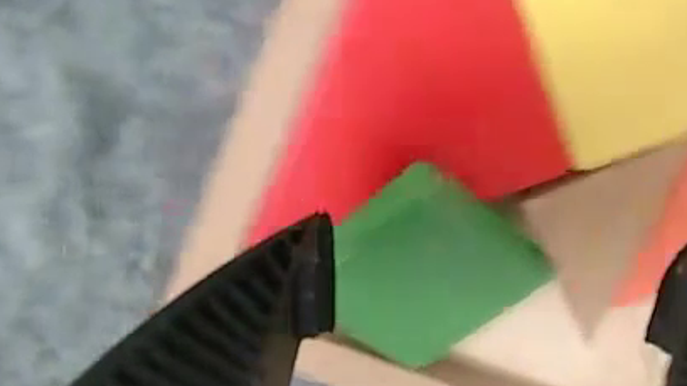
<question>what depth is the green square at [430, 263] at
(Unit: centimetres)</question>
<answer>13.4 cm</answer>
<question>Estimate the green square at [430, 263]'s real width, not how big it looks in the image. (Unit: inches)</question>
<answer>1.5 in</answer>
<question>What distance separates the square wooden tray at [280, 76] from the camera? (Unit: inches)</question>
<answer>5.2 in</answer>
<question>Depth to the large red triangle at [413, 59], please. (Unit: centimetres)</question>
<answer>13.0 cm</answer>
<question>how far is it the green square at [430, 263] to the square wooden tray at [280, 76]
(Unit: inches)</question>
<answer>1.7 in</answer>
